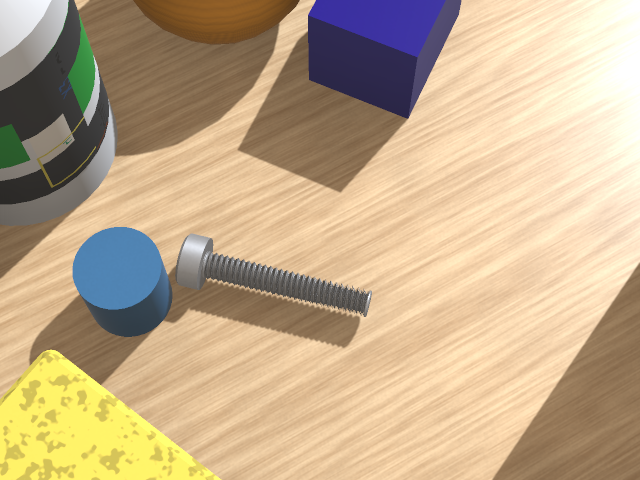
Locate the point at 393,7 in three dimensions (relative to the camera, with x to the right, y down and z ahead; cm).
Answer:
(2.1, -6.6, 30.6)

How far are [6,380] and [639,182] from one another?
19.4cm

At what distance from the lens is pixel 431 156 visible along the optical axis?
327 mm

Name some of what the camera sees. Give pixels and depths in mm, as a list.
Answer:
- bolt (261, 277): 300 mm

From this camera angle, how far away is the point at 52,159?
0.291 m

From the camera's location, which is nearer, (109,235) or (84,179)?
(109,235)

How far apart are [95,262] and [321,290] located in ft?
0.203

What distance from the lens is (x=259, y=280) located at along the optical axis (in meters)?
0.301

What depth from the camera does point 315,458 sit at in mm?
291

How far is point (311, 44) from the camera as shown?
0.318m

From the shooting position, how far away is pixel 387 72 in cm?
31.4

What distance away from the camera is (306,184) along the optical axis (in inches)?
12.72

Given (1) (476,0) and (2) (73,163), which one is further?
(1) (476,0)

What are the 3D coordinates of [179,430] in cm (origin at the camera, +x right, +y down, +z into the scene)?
(-3.8, 5.2, 29.4)

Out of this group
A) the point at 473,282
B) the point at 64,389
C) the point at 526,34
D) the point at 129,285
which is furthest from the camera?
the point at 526,34

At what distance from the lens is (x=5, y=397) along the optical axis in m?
0.260

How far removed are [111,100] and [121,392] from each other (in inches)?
3.69

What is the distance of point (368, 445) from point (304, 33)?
0.440ft
